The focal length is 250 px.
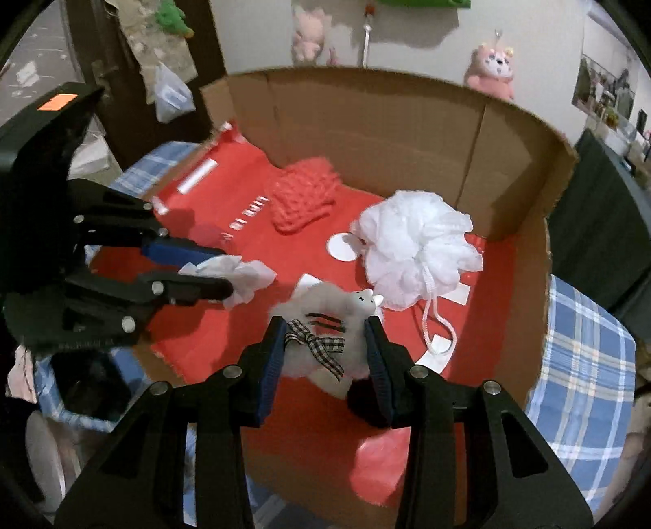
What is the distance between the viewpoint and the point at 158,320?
0.191 meters

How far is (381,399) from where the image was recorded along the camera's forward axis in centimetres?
7.7

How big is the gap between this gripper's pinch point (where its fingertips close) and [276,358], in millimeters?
42

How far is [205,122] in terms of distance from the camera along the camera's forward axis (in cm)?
122.6

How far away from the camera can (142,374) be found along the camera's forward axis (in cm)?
17.0

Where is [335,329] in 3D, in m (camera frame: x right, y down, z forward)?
(0.006, 0.034, 0.120)

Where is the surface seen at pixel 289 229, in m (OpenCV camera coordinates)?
(-0.032, -0.027, 0.229)

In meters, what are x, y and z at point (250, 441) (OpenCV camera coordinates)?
(-0.048, 0.121, 0.130)

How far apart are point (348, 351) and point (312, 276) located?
0.364ft

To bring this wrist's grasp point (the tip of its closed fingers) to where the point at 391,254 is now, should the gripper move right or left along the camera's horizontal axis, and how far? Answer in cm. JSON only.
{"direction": "right", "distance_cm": 4.7}

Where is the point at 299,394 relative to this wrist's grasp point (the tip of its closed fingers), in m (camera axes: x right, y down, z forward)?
(-0.018, 0.059, 0.031)

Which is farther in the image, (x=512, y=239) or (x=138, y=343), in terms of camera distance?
(x=512, y=239)

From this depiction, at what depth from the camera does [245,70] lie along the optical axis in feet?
3.600

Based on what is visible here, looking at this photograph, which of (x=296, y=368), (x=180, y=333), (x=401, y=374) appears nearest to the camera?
(x=401, y=374)

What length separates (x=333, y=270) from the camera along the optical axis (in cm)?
21.8

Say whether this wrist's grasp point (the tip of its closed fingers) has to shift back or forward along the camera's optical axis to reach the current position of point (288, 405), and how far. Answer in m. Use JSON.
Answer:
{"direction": "forward", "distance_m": 0.026}

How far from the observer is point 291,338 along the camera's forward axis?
117 mm

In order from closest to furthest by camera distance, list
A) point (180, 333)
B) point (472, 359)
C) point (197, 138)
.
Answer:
point (472, 359) → point (180, 333) → point (197, 138)

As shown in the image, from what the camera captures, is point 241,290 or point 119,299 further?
point 241,290

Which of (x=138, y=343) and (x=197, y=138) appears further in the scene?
(x=197, y=138)

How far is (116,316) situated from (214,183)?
8.85 inches

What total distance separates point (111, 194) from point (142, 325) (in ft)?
0.354

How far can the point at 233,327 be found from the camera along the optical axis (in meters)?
0.193

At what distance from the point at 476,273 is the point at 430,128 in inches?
5.30

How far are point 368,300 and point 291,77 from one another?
0.220 m

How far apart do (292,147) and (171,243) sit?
7.69 inches

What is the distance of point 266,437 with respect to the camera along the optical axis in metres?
0.139
